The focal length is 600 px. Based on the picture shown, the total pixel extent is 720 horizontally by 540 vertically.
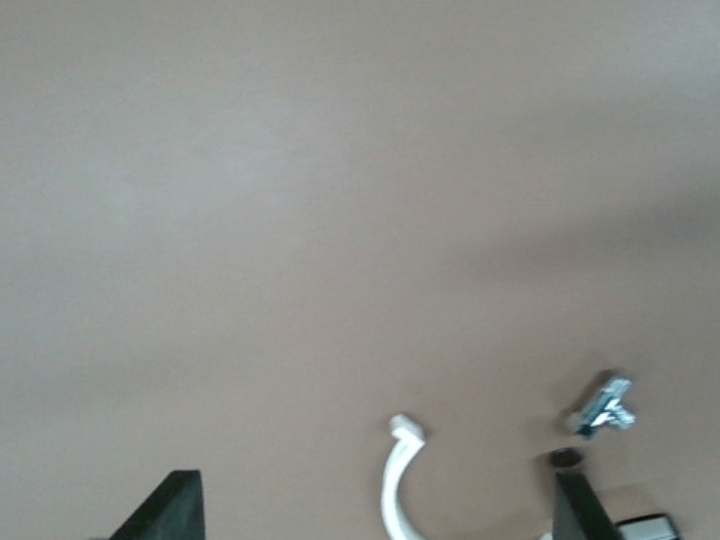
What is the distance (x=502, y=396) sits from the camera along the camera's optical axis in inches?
19.19

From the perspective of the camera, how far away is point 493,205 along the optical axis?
0.456 meters

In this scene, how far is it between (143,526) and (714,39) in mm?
471

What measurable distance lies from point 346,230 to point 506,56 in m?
0.177

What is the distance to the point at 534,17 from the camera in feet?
1.391

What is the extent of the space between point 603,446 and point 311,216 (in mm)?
311

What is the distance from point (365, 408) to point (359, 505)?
9.3cm

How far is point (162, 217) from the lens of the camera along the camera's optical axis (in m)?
0.488

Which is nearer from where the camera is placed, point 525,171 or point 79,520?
point 525,171

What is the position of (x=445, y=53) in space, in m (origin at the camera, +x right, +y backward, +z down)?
(0.063, -0.437, -0.159)

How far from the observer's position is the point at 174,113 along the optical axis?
46.9cm

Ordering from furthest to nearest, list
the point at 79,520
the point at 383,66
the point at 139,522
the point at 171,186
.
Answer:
the point at 79,520, the point at 171,186, the point at 383,66, the point at 139,522

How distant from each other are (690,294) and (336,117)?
1.020 feet

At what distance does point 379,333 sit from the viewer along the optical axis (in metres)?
0.488

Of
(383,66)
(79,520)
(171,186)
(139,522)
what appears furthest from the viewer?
(79,520)

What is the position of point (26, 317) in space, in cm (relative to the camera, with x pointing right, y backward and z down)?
(-27.6, -52.0, 4.0)

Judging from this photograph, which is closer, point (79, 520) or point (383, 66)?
point (383, 66)

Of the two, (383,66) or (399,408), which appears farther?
(399,408)

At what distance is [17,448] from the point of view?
548 millimetres

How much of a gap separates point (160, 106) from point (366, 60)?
0.528 feet

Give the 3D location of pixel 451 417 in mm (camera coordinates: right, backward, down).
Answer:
(78, -496, 125)

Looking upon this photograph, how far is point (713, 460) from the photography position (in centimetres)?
47.8

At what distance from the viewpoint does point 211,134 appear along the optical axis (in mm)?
469
